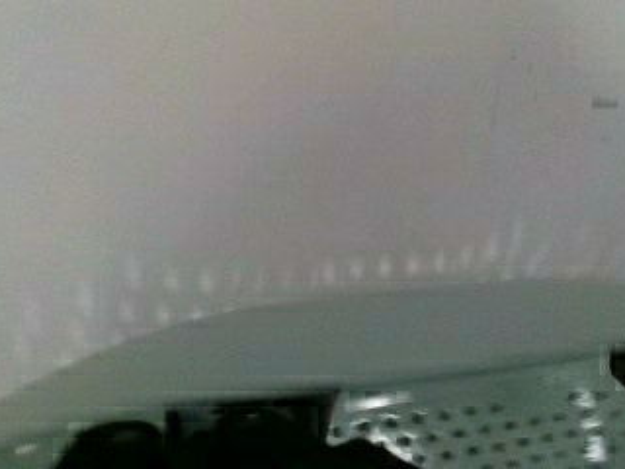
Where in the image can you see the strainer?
(475,411)

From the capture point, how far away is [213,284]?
0.689 feet

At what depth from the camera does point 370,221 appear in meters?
0.208

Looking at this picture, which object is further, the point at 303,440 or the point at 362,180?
the point at 362,180

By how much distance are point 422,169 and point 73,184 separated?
0.118 metres

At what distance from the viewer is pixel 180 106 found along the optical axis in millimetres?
203

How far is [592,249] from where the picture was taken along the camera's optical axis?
0.205 metres

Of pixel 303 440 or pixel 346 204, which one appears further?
pixel 346 204

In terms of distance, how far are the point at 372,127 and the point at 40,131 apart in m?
0.111

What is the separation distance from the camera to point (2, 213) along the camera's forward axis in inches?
8.27

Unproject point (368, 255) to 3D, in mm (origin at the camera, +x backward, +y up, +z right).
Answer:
(-209, -7, 19)

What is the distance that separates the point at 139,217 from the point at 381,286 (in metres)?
0.086

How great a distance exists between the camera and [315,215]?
207 mm

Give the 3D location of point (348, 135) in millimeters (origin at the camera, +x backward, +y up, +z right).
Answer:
(-200, 33, 12)

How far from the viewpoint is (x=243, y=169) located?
20.4 centimetres

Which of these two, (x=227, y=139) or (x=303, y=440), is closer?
(x=303, y=440)

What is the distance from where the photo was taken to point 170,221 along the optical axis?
207 millimetres

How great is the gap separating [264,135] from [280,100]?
0.042ft
